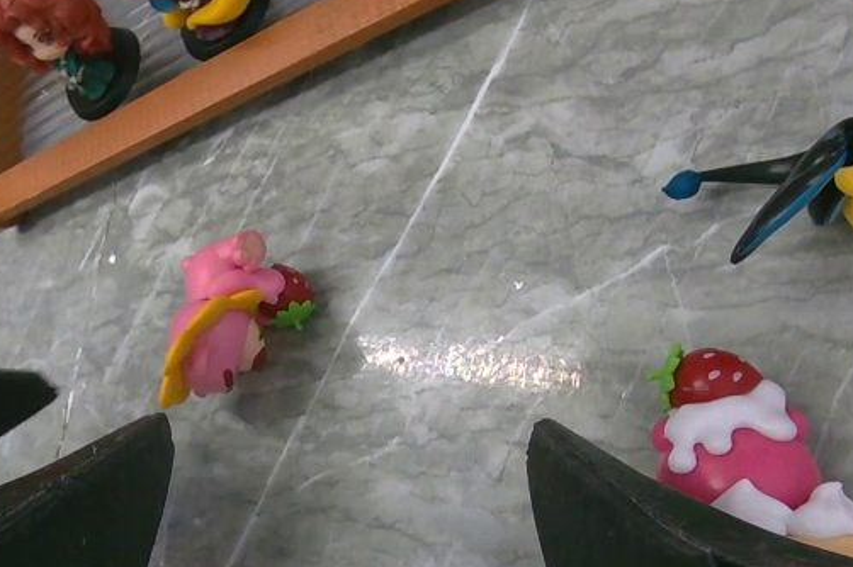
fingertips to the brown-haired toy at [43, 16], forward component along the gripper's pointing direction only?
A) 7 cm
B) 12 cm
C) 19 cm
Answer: C
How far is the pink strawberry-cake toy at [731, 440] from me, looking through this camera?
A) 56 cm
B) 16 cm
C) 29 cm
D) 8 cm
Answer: B
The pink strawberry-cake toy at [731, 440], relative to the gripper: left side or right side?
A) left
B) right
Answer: B
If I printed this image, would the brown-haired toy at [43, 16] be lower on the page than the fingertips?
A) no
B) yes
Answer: A
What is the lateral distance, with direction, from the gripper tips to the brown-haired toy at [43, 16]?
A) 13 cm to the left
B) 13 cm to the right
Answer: A
